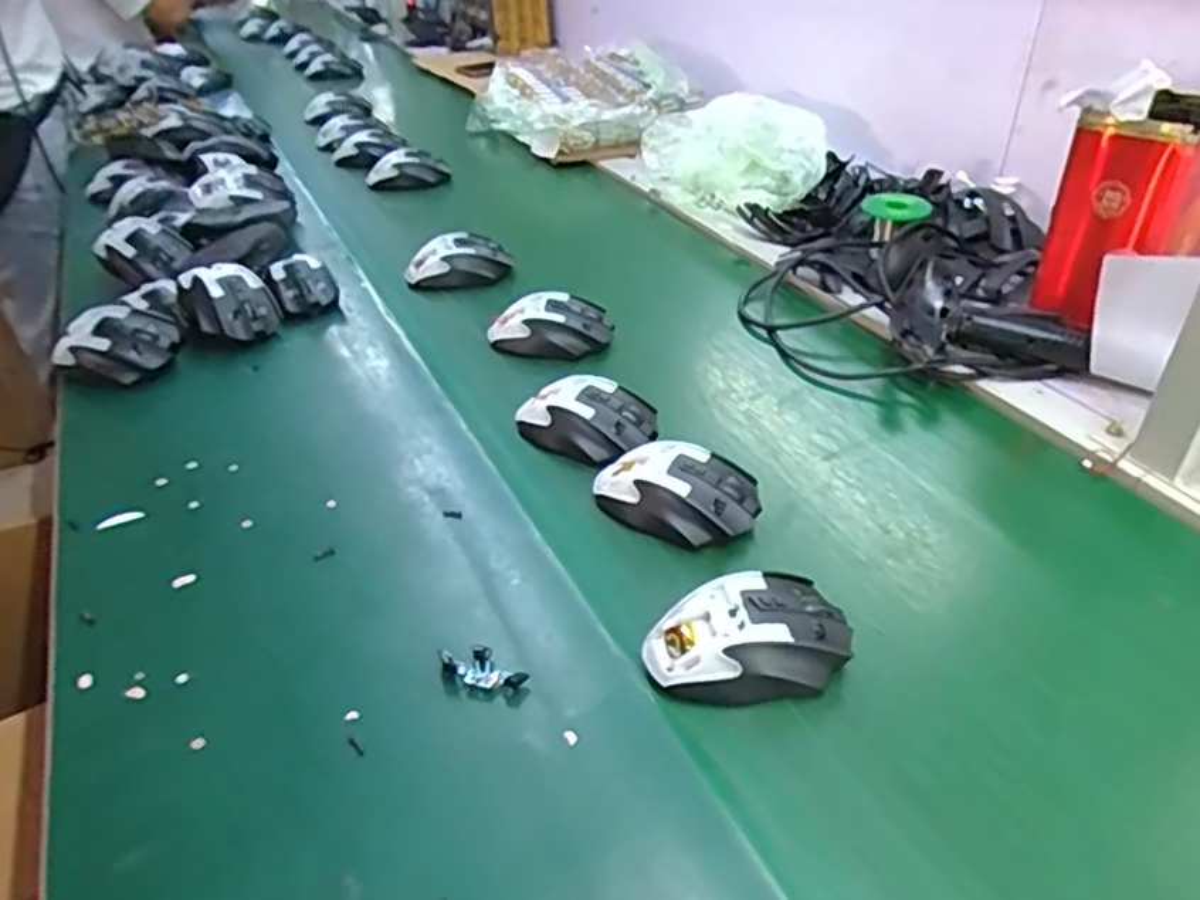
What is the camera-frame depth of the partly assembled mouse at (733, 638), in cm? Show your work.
Edge pixels: (640, 652), (849, 625)
Physical span across the view ~ 12.1 cm
Span in the image = sqrt((849 - 640)**2 + (652 - 625)**2) = 211 px
Focal length ~ 840 px
Depth = focal length * physical span / span in the image = 840 * 12.1 / 211 = 48.2 cm
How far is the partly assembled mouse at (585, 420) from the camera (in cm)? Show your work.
Edge pixels: (528, 398), (654, 441)
Physical span across the view ~ 10.6 cm
Span in the image = sqrt((654 - 528)**2 + (441 - 398)**2) = 133 px
Depth = focal length * physical span / span in the image = 840 * 10.6 / 133 = 66.9 cm
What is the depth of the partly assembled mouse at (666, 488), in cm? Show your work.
Edge pixels: (599, 471), (752, 530)
Physical span across the view ~ 11.6 cm
Span in the image = sqrt((752 - 599)**2 + (530 - 471)**2) = 164 px
Depth = focal length * physical span / span in the image = 840 * 11.6 / 164 = 59.4 cm
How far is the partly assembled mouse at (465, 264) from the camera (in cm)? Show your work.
Edge pixels: (403, 272), (513, 259)
Physical span across the view ~ 12.2 cm
Span in the image = sqrt((513 - 403)**2 + (272 - 259)**2) = 111 px
Depth = focal length * physical span / span in the image = 840 * 12.2 / 111 = 92.3 cm
